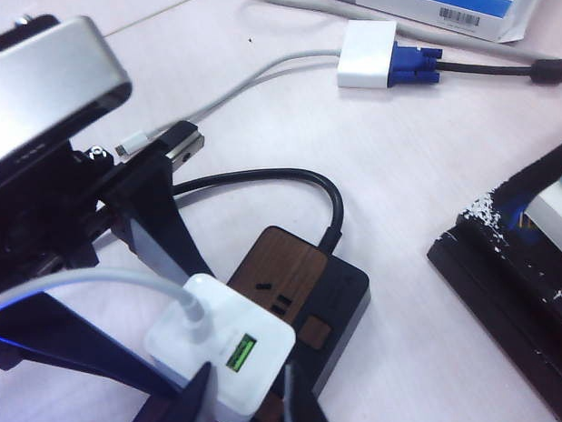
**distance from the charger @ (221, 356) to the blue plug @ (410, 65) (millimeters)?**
256 millimeters

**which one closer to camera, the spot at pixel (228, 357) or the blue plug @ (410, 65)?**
the spot at pixel (228, 357)

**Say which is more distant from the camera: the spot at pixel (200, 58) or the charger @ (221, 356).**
the spot at pixel (200, 58)

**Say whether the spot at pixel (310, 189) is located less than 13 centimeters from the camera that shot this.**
no

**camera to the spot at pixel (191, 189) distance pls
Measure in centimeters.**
31.0 centimeters

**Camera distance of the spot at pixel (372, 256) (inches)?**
10.5 inches

